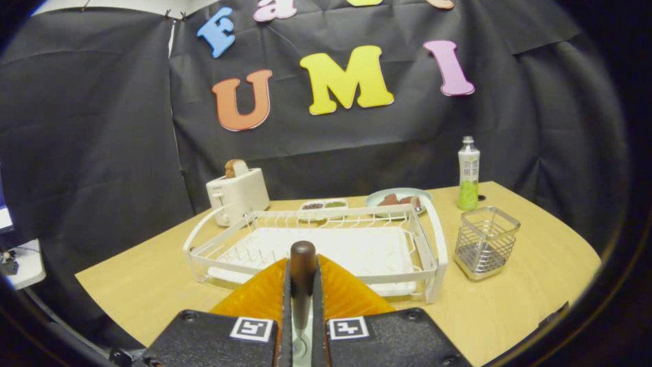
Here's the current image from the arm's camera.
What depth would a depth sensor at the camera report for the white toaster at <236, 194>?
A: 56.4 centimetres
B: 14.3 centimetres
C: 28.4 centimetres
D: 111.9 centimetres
A
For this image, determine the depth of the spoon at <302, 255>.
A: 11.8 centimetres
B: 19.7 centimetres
A
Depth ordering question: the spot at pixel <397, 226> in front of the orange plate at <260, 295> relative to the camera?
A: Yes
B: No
B
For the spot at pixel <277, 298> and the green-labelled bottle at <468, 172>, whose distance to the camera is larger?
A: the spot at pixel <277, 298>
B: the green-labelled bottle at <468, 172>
B
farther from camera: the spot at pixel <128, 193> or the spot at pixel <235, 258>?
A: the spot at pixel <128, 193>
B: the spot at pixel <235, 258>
A
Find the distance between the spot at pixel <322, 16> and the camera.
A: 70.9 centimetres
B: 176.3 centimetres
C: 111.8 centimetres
A
